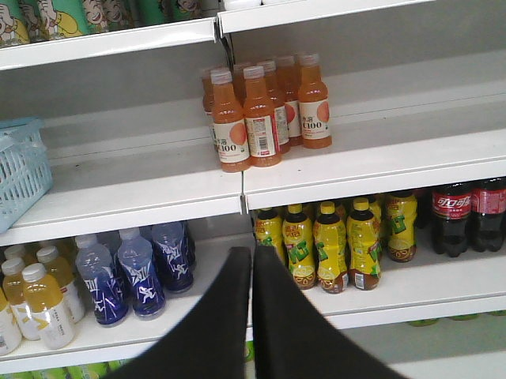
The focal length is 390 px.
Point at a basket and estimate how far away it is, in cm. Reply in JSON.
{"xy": [25, 171], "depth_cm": 75.2}
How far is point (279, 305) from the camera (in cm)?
8.2
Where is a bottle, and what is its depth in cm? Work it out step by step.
Position in the image: (313, 92)
Edge pixels: (309, 55), (317, 147)
Size in the image = sqrt((317 - 309)**2 + (147 - 55)**2) = 92 px
Real size ~ 19.5 cm
Depth = focal length * real size / size in the image = 390 * 19.5 / 92 = 82.7 cm
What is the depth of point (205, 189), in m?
0.739
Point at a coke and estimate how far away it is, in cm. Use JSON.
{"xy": [451, 197], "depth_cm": 85.1}
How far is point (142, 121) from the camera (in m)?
0.991
